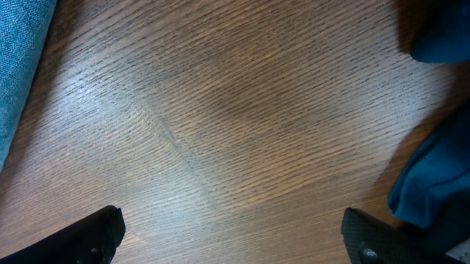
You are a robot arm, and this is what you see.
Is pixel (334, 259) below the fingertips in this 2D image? yes
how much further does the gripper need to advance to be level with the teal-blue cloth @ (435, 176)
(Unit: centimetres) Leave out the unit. 4.3
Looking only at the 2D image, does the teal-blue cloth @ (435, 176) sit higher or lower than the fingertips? higher
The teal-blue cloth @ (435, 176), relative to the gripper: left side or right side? right
